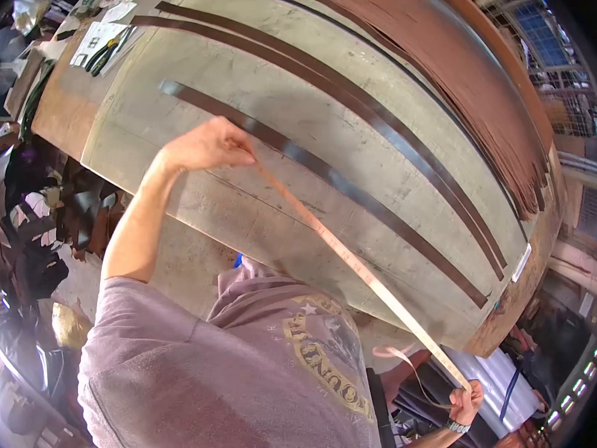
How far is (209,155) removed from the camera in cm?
28.9

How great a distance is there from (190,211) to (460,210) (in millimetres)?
687

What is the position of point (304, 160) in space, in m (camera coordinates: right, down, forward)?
(0.012, -0.125, 0.442)

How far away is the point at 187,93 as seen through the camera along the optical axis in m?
0.369

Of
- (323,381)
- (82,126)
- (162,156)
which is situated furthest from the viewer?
(82,126)

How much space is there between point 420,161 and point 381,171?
11.3 centimetres

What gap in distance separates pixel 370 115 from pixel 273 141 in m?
0.218

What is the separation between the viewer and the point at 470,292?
0.620 metres

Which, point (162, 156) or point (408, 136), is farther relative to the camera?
point (408, 136)

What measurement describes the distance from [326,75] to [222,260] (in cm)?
118.4

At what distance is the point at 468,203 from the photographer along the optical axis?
0.525 meters

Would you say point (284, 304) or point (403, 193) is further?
point (403, 193)

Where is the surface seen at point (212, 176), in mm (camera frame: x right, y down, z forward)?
(-168, -95, 424)

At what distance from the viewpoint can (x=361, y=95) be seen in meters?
0.422

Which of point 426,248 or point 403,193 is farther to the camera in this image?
point 426,248

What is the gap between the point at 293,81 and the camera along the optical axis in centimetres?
39.5

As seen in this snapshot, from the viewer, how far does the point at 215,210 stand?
44.2 centimetres

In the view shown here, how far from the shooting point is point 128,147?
1.236ft

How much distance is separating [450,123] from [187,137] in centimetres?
60.1

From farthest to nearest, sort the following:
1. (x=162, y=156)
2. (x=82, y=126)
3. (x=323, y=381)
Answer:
(x=82, y=126) → (x=162, y=156) → (x=323, y=381)

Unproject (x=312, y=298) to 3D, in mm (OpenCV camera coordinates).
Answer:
(26, 130, 385)

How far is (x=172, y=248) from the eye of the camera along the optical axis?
128.4 centimetres

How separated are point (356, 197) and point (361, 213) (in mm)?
39
